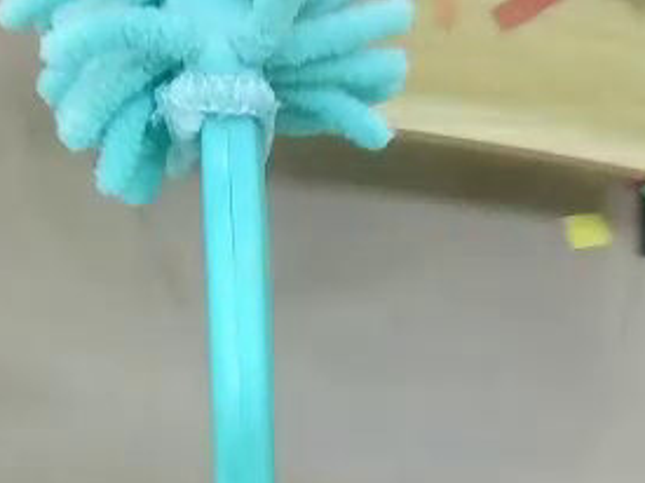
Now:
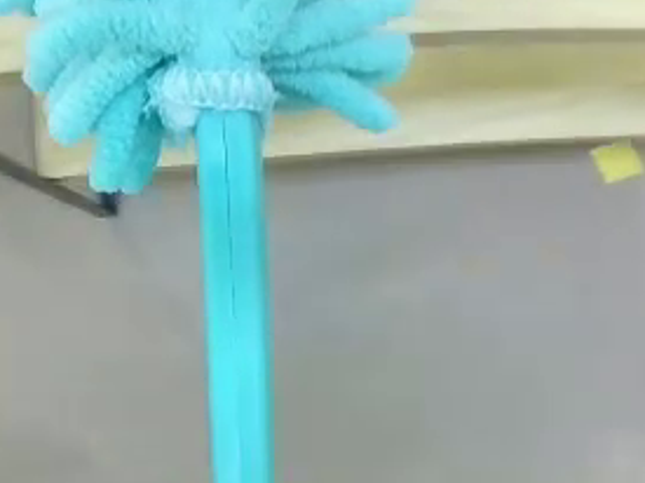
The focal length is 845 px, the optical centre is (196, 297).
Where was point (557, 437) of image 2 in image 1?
[490, 469]
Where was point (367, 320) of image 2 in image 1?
[333, 321]
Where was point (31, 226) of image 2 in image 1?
[57, 178]
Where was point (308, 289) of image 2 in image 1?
[286, 283]
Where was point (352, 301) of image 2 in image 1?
[324, 302]
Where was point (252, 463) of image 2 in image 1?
moved
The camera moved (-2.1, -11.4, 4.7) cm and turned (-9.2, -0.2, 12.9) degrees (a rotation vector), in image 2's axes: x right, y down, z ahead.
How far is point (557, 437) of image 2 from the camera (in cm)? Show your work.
In image 1: (490, 469)
Lens distortion: too large to triangulate
Depth by eye ≈ 52.9 cm
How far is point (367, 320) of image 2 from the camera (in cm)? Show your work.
In image 1: (333, 321)
Lens distortion: small
Without the rotation = (333, 321) rotated by (9.2, 0.2, -12.9) degrees = (324, 154)
Parallax in y = 154 − 320 = -166 px
Pixels from centre = 154 − 297 = -143 px
Depth = (focal length × move down − pixels from centre × move ahead) / parallax = (845 × (-11.4) − (-143) × 4.7) / (-166) = (-9633 − (-672.1)) / (-166) = -8960.9 / (-166) = 54.0 cm
